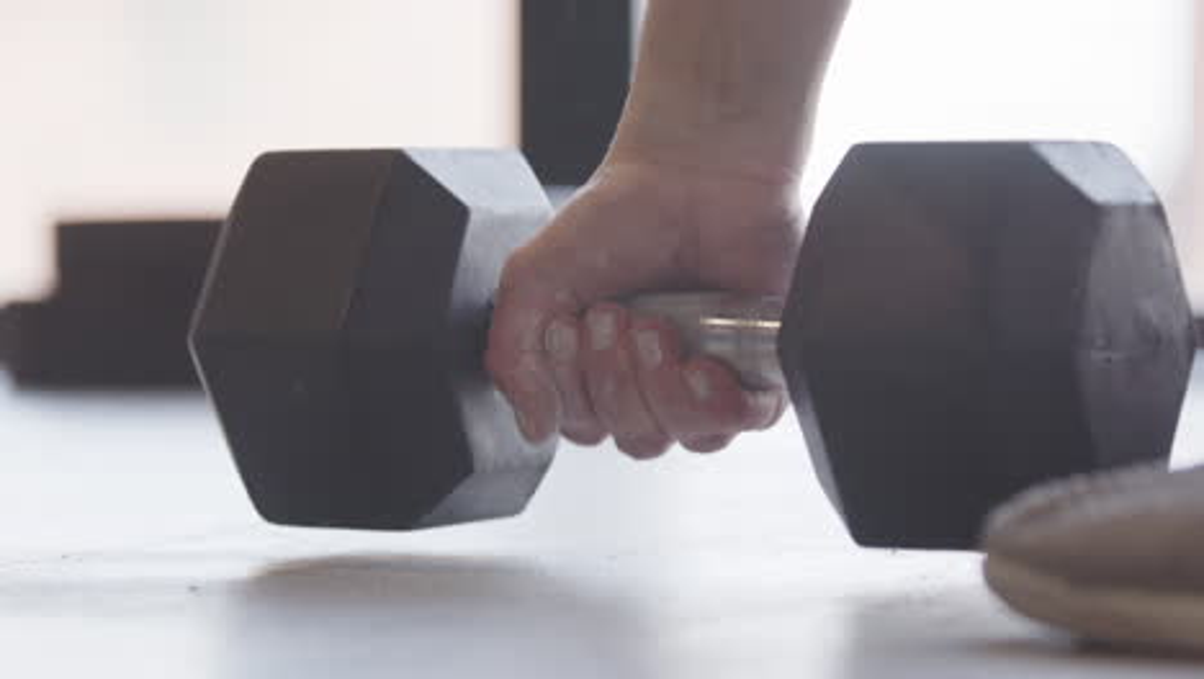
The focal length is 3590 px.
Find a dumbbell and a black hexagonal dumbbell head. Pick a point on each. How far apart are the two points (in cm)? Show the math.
Dumbbell: at (863, 335), depth ≈ 124.7 cm
Black hexagonal dumbbell head: at (981, 330), depth ≈ 122.7 cm
Gap in the image plane ≈ 3.9 cm
Depth gap = 124.7 − 122.7 = 2.0 cm
Straight-line distance = √(gap in the image plane² + depth gap²) = √(3.9² + 2.0²) = 4.4 cm
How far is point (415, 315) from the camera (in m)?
1.35
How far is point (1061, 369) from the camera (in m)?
1.22
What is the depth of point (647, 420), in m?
1.39
